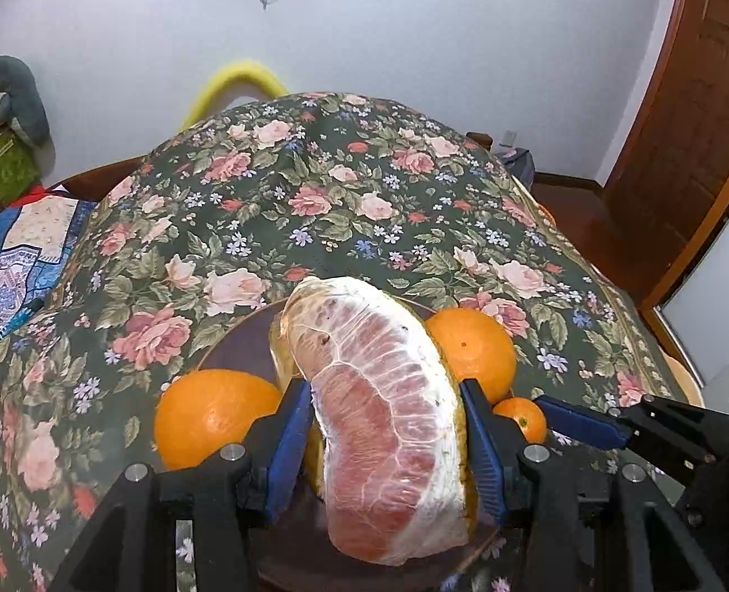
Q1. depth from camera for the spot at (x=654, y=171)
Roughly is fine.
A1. The depth is 52 inches.

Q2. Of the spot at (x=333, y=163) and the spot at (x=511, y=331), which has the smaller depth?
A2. The spot at (x=511, y=331), I think.

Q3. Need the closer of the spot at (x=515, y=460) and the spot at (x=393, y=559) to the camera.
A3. The spot at (x=515, y=460), it seems.

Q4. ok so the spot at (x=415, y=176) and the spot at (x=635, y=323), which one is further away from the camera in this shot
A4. I'd go with the spot at (x=415, y=176).

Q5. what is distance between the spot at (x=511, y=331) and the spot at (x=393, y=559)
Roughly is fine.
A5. Somewhere around 7 inches.

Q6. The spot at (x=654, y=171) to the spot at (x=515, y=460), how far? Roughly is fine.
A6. Close to 86 inches.

